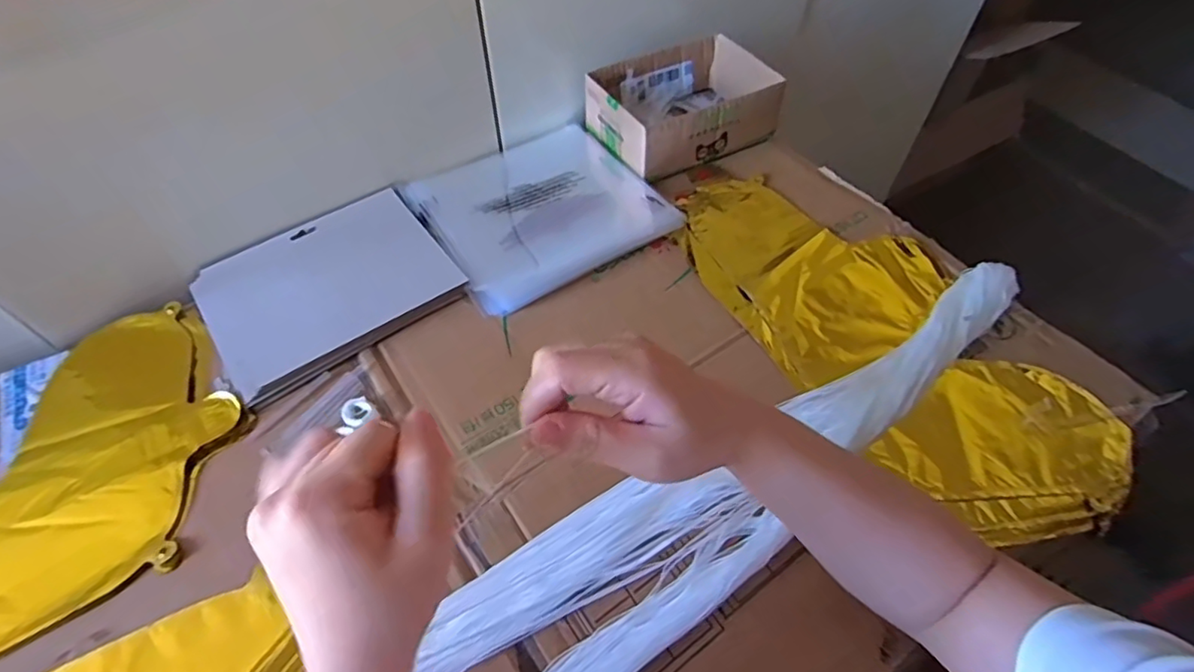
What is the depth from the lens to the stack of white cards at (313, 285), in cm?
54.9
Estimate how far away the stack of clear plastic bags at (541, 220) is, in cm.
61.5
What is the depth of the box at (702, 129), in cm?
66.7
